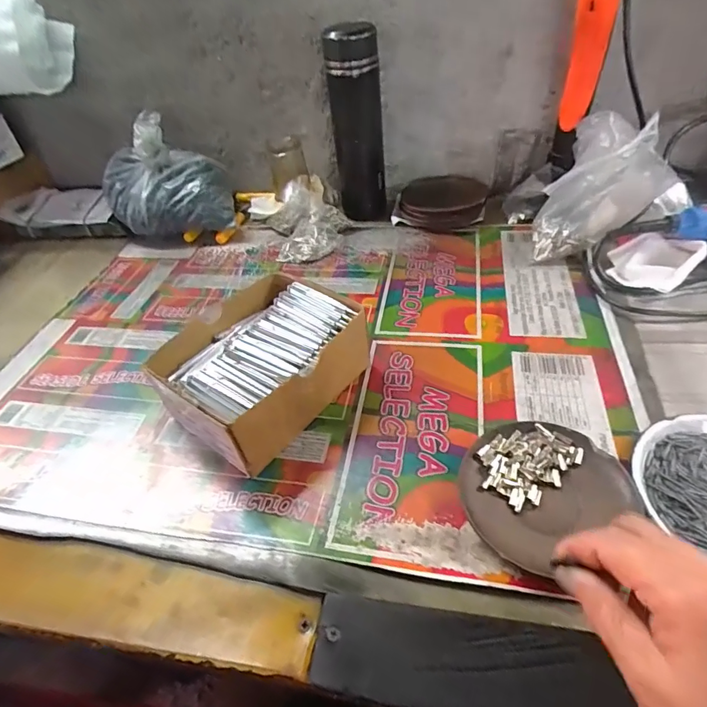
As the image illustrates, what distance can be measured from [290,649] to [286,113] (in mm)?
631

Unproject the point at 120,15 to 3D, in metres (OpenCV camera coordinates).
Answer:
(-0.309, -0.448, 0.592)

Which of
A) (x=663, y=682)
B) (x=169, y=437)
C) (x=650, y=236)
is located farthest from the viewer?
(x=650, y=236)

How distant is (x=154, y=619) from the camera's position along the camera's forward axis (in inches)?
11.40

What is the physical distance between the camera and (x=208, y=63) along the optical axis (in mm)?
596

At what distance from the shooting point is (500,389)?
39.8cm

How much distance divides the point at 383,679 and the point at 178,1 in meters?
0.751

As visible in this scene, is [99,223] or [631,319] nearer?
[631,319]

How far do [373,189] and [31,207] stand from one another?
0.509 metres

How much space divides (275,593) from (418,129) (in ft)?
1.918

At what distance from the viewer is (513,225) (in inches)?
23.03

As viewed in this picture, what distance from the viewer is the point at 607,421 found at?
36.2 cm

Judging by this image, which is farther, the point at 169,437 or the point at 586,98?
the point at 586,98

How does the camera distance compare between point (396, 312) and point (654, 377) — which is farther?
point (396, 312)

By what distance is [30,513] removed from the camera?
1.158 ft

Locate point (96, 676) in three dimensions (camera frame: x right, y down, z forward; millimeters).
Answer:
(-411, 518, 714)

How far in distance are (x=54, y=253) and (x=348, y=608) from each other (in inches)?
25.49

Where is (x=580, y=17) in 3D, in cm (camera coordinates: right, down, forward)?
(23.7, -35.1, 46.6)

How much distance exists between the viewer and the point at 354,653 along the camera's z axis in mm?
259

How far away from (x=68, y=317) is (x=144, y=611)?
38.3cm

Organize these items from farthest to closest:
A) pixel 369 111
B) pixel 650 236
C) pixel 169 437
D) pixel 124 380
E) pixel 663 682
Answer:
pixel 369 111 > pixel 650 236 > pixel 124 380 > pixel 169 437 > pixel 663 682

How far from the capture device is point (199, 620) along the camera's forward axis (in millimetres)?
285

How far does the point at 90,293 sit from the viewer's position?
1.811 feet
